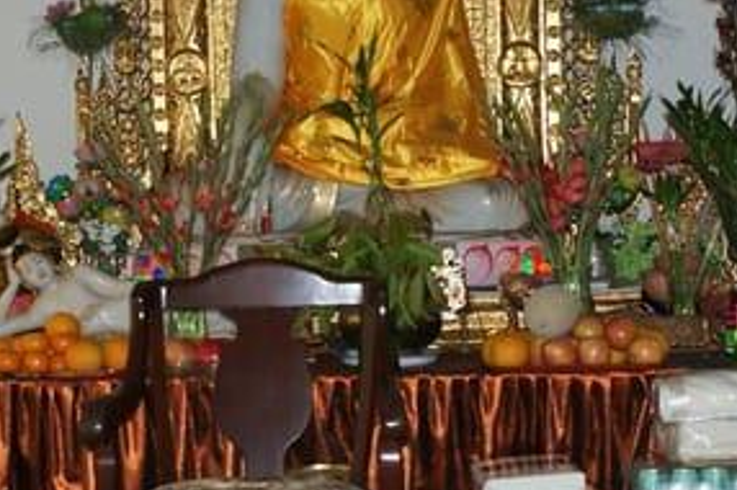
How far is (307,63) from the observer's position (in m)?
6.16

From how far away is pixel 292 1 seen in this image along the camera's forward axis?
619 centimetres

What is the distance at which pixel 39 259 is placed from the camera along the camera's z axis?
16.5ft

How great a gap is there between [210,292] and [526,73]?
2.60 m

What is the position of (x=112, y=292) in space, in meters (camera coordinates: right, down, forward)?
(-0.66, 0.12, 4.96)

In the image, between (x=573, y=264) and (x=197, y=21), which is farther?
(x=197, y=21)

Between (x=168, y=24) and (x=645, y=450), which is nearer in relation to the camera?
(x=645, y=450)

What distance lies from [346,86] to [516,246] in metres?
0.95

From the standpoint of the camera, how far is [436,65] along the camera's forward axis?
6198 millimetres

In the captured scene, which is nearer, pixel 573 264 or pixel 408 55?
pixel 573 264

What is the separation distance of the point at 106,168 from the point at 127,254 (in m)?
0.33

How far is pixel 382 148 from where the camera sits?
5927 millimetres

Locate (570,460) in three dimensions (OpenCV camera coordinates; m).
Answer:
(0.47, 0.50, 4.51)

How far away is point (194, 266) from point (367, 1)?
4.08 ft

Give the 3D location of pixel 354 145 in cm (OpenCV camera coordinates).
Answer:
(-4, -31, 591)

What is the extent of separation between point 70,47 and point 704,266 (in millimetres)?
2311

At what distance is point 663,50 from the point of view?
20.9ft

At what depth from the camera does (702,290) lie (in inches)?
204

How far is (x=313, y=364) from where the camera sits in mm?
4752

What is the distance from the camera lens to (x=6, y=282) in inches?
204

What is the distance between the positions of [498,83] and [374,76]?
47cm
